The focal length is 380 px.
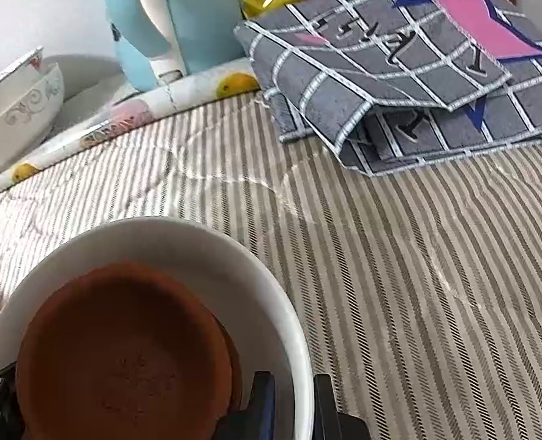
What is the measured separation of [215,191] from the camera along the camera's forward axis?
26.5 centimetres

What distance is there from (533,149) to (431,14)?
13.9 cm

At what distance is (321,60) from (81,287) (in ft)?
0.667

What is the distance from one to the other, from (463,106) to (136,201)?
0.846 ft

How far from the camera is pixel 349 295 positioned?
0.191 metres

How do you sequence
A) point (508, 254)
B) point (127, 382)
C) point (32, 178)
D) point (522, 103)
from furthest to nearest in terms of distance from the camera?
point (32, 178)
point (522, 103)
point (508, 254)
point (127, 382)

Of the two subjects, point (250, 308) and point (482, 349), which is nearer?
point (250, 308)

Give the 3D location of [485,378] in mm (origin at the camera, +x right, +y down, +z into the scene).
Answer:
(102, 71, 146)

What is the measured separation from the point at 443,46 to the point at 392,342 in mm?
239

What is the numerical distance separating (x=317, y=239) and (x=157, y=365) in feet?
0.411

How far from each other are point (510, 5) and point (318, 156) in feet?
0.856

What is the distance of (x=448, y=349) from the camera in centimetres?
16.0

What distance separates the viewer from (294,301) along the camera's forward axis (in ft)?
0.640

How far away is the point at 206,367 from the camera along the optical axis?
0.110 metres

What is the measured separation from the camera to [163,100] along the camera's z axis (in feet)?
1.084

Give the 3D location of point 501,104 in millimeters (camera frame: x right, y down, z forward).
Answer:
(174, -97, 244)

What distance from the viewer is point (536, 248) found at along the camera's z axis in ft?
0.600

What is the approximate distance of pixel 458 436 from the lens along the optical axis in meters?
0.132

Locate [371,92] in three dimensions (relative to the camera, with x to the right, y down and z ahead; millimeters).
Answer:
(57, -76, 206)

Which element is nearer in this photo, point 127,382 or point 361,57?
point 127,382

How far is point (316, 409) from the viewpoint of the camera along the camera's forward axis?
88 mm

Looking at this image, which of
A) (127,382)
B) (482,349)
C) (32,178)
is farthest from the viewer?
(32,178)

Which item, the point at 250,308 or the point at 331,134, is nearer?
the point at 250,308
